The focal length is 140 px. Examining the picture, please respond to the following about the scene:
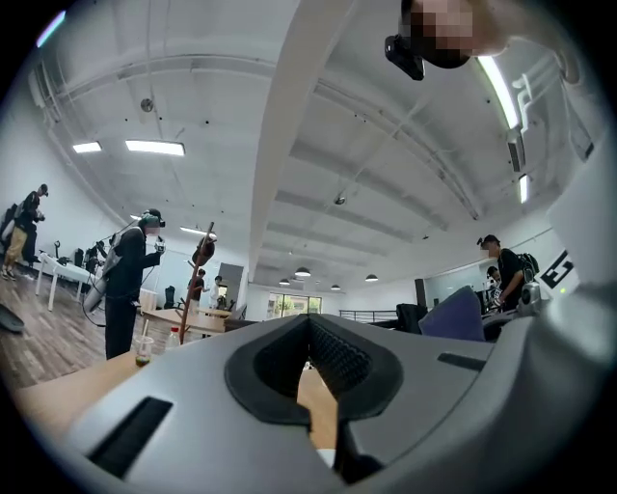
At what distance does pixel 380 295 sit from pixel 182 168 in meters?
8.05

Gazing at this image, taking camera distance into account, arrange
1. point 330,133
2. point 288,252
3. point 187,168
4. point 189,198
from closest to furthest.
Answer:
point 330,133 < point 187,168 < point 189,198 < point 288,252

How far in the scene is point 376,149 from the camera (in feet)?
6.98

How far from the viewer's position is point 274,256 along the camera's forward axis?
618.9 cm

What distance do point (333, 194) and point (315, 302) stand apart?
468.7cm

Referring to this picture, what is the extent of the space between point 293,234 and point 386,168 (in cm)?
327.3

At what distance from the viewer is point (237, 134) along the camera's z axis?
2050mm

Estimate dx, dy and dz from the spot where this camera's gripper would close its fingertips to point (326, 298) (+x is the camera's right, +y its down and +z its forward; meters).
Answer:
(0.858, 2.396, 6.294)

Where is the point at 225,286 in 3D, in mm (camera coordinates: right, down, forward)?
(-2839, 1418, 4555)

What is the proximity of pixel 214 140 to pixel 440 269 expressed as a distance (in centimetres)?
796.2

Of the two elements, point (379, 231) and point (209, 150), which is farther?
point (379, 231)

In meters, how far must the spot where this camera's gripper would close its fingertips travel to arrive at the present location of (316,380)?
0.79

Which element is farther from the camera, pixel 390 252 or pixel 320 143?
pixel 390 252

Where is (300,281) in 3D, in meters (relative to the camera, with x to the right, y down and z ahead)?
(-0.328, 1.676, 6.623)

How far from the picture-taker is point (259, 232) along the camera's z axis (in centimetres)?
221.6

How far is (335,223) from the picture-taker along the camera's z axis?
14.318 ft

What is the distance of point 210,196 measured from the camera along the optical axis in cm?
346.8

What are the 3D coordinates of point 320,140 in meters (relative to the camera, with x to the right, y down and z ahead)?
(0.221, -1.758, 2.134)

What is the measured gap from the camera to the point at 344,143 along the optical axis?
2.14 metres

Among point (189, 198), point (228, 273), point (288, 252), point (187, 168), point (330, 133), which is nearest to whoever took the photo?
point (330, 133)

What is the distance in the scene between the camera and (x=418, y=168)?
2.26 meters

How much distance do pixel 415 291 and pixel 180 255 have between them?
9.21 m

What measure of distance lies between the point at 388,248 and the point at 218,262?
6.54 metres

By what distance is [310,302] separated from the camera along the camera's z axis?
20.102ft

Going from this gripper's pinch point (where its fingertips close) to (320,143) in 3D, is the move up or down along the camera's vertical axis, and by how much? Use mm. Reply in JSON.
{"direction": "up", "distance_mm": 1791}

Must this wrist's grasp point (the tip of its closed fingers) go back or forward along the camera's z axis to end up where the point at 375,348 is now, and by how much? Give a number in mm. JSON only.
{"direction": "back", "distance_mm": 53}

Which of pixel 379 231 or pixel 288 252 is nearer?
pixel 379 231
